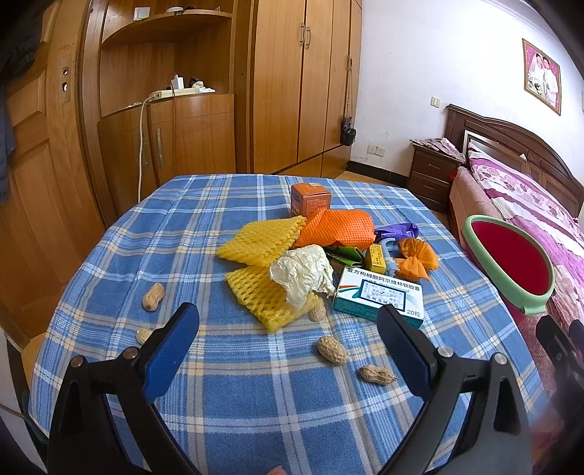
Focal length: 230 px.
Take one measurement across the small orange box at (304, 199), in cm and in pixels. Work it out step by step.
Physical span ≈ 5.8 cm
Edge pixels: (290, 199), (331, 199)
Apparent span = 331 − 290 = 41 px
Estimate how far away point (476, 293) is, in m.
0.21
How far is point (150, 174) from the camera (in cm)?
70.6
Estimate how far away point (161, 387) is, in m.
0.06
